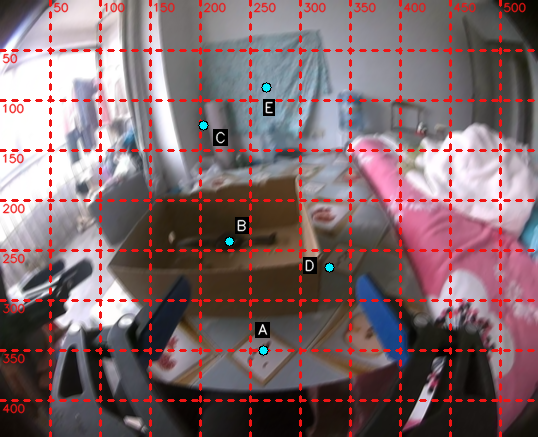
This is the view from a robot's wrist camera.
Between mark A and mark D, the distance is 17.2 cm.
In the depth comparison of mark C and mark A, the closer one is mark A.
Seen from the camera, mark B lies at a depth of 39.9 cm.
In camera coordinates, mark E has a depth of 178.7 cm.
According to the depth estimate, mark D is 32.9 cm from the camera.
